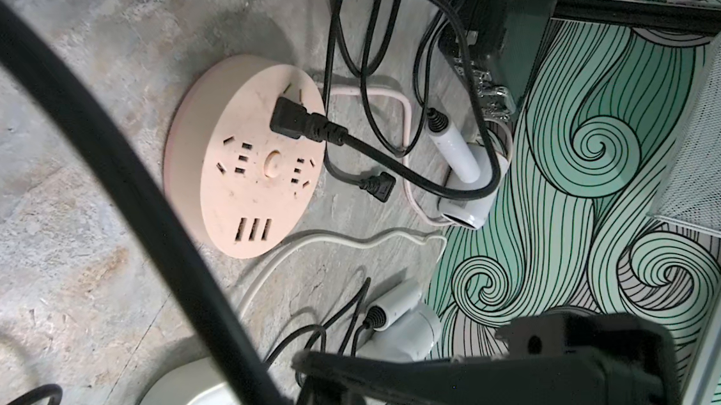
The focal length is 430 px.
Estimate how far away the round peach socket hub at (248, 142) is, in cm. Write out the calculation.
Physical span ≈ 9.6 cm
Endpoints: (208, 242), (281, 63)
Span in the image = sqrt((281 - 208)^2 + (242 - 63)^2) = 193 px
Depth = focal length * physical span / span in the image = 430 * 9.6 / 193 = 21.4 cm
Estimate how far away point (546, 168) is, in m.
0.771
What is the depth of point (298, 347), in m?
0.407
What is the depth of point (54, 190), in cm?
17.9
